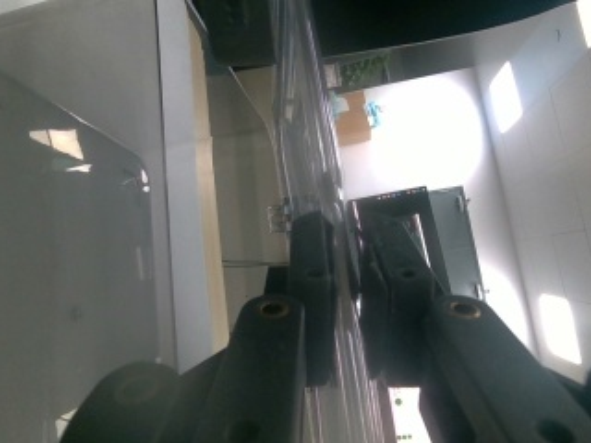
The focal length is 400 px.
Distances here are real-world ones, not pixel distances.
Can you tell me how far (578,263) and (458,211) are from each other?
3.907 feet

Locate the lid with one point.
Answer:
(325, 185)

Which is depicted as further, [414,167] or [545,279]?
[414,167]

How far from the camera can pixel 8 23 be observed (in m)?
0.156

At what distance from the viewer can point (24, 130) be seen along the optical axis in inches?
7.77

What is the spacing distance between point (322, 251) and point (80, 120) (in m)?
0.212

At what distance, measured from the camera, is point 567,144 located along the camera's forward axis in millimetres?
3045

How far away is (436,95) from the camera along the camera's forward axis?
4279mm

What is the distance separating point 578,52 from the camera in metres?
2.770

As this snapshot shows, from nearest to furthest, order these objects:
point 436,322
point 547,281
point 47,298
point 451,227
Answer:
point 436,322 < point 47,298 < point 547,281 < point 451,227

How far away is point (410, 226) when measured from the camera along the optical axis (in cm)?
176.2

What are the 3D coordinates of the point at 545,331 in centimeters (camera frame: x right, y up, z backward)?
(243.7, -107.0, -379.8)

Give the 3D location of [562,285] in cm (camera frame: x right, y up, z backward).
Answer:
(234.7, -56.1, -342.3)

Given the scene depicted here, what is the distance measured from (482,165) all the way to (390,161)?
0.958m

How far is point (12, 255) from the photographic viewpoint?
0.178 metres

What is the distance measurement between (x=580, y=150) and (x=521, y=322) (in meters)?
1.857

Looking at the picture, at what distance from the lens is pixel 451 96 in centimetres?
424.9
